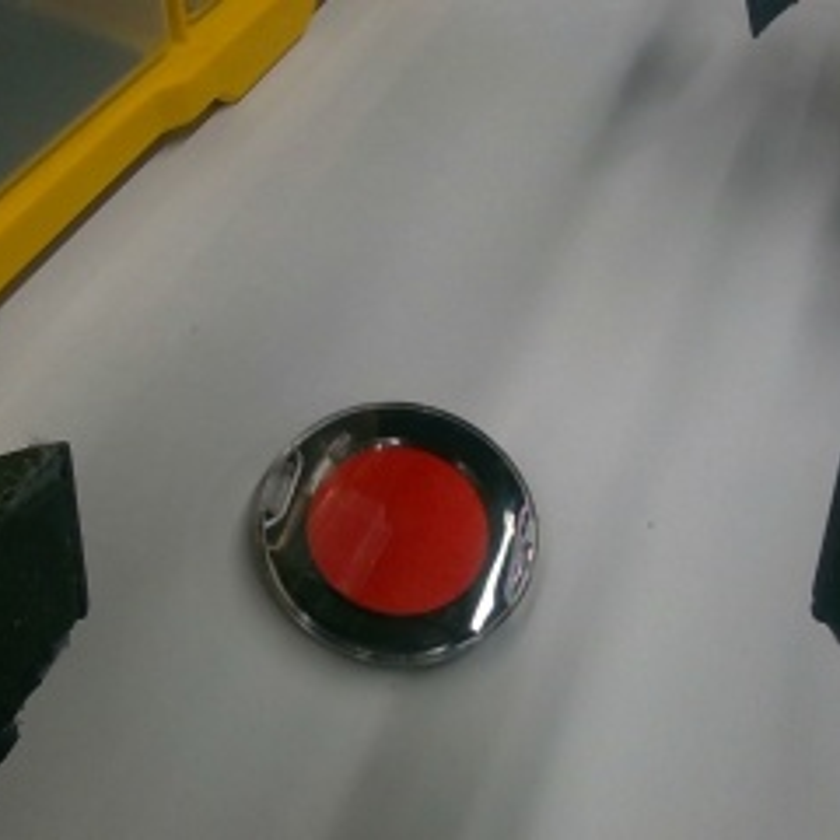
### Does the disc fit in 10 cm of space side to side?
Yes

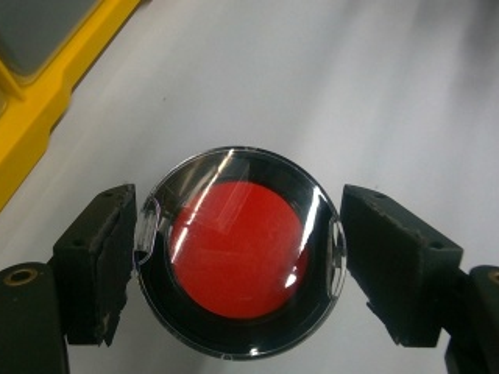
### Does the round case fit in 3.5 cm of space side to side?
No

